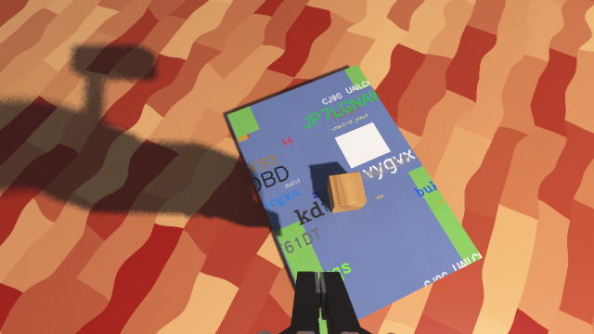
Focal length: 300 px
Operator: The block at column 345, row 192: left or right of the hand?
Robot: right
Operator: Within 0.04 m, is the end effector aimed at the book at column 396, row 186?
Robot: nope
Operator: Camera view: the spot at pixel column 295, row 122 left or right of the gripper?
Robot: left
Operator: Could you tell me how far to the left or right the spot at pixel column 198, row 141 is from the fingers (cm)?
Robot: 10.6 cm to the left
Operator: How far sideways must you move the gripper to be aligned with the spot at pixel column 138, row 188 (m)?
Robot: 0.153 m to the left
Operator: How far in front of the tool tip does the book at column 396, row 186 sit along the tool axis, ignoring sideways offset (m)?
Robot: 0.087 m
